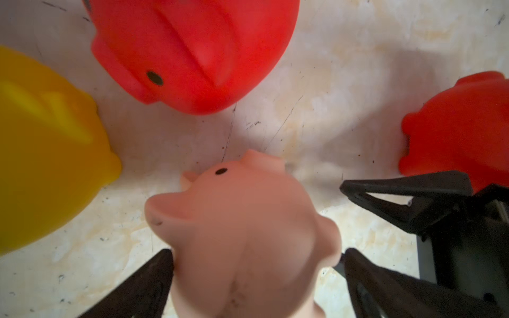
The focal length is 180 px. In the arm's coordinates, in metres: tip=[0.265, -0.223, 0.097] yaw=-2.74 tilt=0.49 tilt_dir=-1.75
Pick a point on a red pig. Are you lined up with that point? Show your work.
Red pig: pixel (188, 53)
Spot straight below the gripper: (232, 205)
Gap right in the image ≈ -0.030 m
Gap up in the image ≈ 0.092 m
Image right, in the arm's axes = (cos(yaw), sin(yaw)) = (cos(-2.74), sin(-2.74)) = (-0.920, -0.391)
Image up, in the arm's axes = (-sin(yaw), cos(yaw)) = (0.391, -0.920)
Move = gap right × image right + gap up × image up = -0.030 × (-0.920, -0.391) + 0.092 × (0.391, -0.920) = (0.064, -0.073) m
Goal = tip + move = (0.265, -0.223) + (0.064, -0.073) = (0.329, -0.296) m
Distance to move = √(0.064² + (-0.073)²) = 0.097 m
Lined up (within 0.02 m)? 0.097 ≥ 0.02, so no
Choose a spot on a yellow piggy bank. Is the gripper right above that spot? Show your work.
Yellow piggy bank: pixel (59, 161)
Spot straight below the gripper: (232, 205)
Gap right in the image ≈ -0.091 m
Gap up in the image ≈ 0.050 m
Image right, in the arm's axes = (cos(yaw), sin(yaw)) = (cos(-2.74), sin(-2.74)) = (-0.920, -0.391)
Image up, in the arm's axes = (-sin(yaw), cos(yaw)) = (0.391, -0.920)
Move = gap right × image right + gap up × image up = -0.091 × (-0.920, -0.391) + 0.050 × (0.391, -0.920) = (0.103, -0.010) m
Goal = tip + move = (0.265, -0.223) + (0.103, -0.010) = (0.368, -0.233) m
Distance to move = √(0.103² + (-0.010)²) = 0.103 m
Lined up (within 0.02 m)? 0.103 ≥ 0.02, so no
